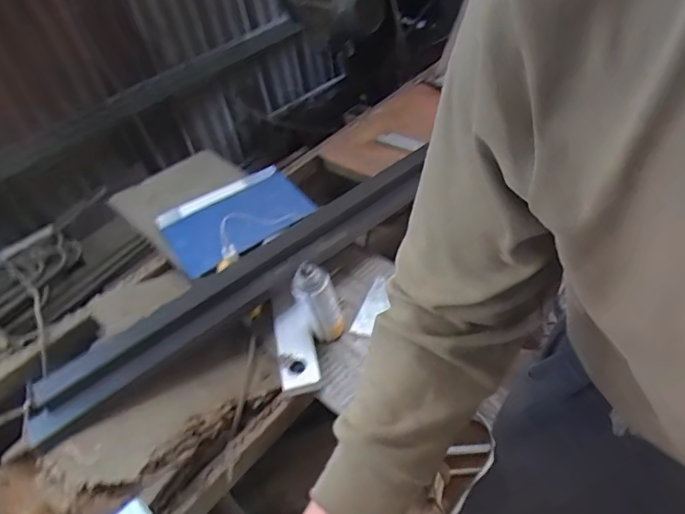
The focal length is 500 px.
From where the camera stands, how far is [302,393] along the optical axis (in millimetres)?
829

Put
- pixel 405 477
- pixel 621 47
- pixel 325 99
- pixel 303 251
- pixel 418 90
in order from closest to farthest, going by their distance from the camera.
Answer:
pixel 621 47
pixel 405 477
pixel 303 251
pixel 418 90
pixel 325 99

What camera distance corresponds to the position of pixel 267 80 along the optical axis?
2327 millimetres

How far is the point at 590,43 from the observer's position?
223mm

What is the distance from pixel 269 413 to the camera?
0.814 meters

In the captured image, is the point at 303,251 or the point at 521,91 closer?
the point at 521,91

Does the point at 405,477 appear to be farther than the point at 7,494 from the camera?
No

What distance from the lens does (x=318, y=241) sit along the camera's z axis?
967mm

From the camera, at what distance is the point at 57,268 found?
1.546 metres

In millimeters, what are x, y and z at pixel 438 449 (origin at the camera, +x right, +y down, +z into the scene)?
(78, 156, 400)

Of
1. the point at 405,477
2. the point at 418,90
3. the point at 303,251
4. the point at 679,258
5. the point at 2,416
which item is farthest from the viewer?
the point at 418,90

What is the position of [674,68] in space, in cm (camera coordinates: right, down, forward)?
(13.7, -7.8, 20.0)

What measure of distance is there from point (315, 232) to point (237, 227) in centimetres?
16.2

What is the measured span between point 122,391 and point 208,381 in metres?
0.129

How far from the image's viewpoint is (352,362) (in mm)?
852

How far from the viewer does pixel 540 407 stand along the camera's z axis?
2.072 feet

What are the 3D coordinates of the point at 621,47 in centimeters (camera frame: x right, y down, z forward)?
(12.4, -9.3, 21.7)

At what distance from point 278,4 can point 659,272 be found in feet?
7.673

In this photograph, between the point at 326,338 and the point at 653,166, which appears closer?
the point at 653,166

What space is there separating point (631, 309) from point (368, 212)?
2.511ft

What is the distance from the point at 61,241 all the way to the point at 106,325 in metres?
0.655

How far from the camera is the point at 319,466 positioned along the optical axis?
1.316 metres

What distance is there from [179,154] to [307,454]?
4.455 feet
